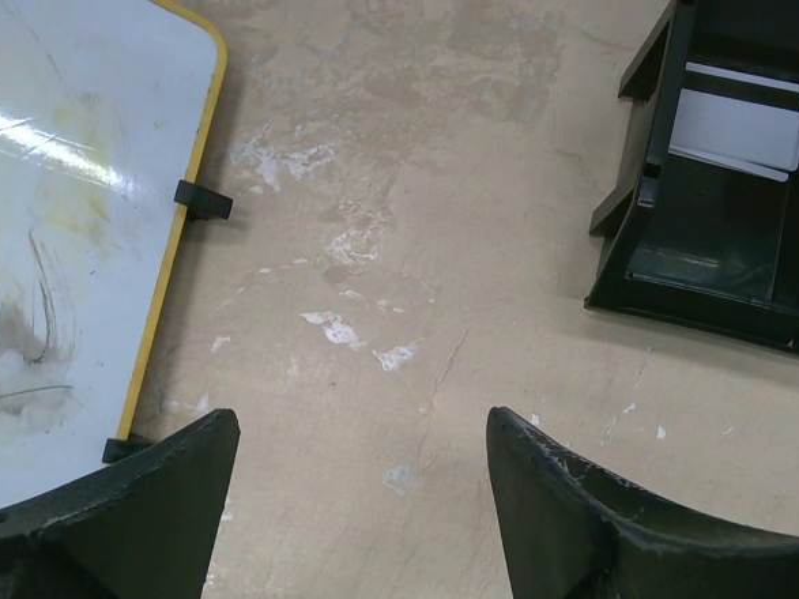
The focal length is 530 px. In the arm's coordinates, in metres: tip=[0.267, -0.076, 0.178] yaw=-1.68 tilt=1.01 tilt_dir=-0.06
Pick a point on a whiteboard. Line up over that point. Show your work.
Whiteboard: at (80, 101)
Spot straight below the gripper: (391, 423)
Error right in the picture ≈ -0.164 m
Error up in the picture ≈ 0.168 m
Picture right, in the arm's axes = (cos(yaw), sin(yaw)) = (cos(-1.68), sin(-1.68)) = (-0.109, -0.994)
Picture up, in the arm's axes = (-sin(yaw), cos(yaw)) = (0.994, -0.109)
Move = error right × picture right + error up × picture up = -0.164 × (-0.109, -0.994) + 0.168 × (0.994, -0.109) = (0.185, 0.145) m
New position = tip + move = (0.267, -0.076) + (0.185, 0.145) = (0.452, 0.069) m
Length of the move = √(0.185² + 0.145²) = 0.235 m
Lined up already (within 0.02 m)? 0.235 ≥ 0.02, so no
